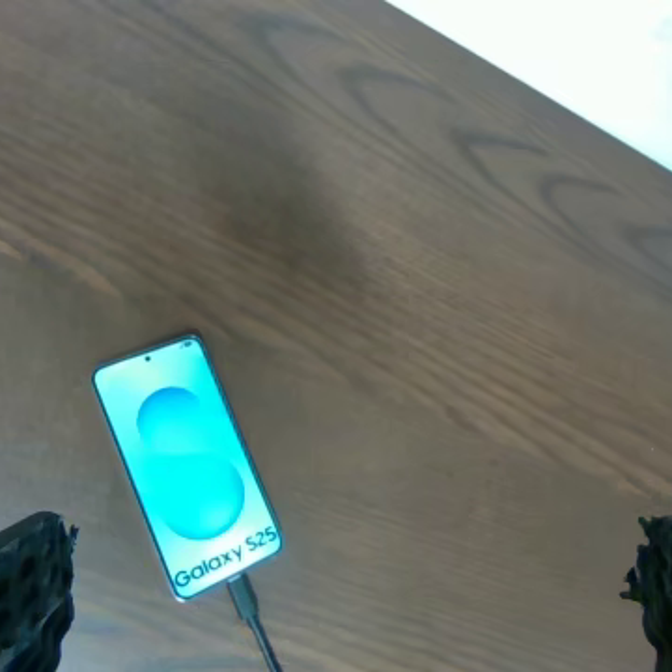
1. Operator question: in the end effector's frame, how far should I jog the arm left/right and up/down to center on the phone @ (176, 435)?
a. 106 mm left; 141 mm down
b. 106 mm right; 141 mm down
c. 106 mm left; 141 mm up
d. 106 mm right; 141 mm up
a. 106 mm left; 141 mm down
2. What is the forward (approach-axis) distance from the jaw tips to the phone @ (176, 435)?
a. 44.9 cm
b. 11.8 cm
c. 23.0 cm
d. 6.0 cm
c. 23.0 cm
